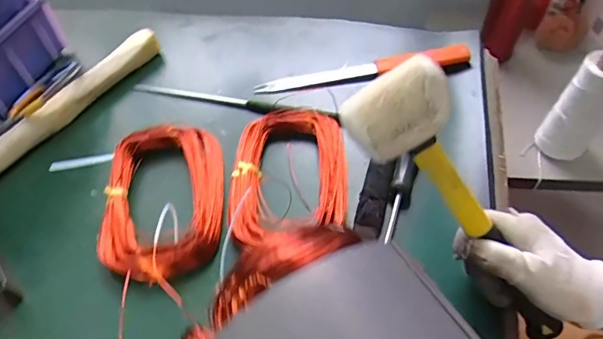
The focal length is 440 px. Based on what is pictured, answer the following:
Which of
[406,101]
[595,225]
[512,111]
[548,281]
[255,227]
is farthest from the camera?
[512,111]

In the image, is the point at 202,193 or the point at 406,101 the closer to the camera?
the point at 406,101

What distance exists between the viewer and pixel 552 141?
68.8 cm

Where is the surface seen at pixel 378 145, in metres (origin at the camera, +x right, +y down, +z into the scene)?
(0.049, -0.016, 0.282)

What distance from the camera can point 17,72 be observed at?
57.2 centimetres

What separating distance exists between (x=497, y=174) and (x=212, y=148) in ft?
1.04

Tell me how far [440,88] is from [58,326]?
1.260ft

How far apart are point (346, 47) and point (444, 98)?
41.6 cm

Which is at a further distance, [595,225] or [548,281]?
[595,225]

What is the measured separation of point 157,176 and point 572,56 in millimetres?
827

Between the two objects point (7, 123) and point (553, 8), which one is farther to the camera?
point (553, 8)

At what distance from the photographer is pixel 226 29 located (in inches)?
26.02

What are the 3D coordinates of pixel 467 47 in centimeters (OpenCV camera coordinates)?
(21.7, -16.0, 57.6)

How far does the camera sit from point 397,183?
0.45 metres

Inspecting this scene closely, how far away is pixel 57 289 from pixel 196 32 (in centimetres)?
40.8

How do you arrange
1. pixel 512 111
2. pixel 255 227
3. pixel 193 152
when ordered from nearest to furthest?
pixel 255 227 < pixel 193 152 < pixel 512 111

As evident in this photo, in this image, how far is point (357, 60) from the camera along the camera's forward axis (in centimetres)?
68.1

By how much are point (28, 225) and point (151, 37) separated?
0.29 meters

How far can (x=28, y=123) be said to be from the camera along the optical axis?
51.3cm

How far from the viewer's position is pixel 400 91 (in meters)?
0.27

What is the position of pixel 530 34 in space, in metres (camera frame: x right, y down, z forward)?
(0.454, -0.267, 0.873)

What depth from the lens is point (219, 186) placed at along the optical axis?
467 mm

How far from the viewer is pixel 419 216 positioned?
1.500ft
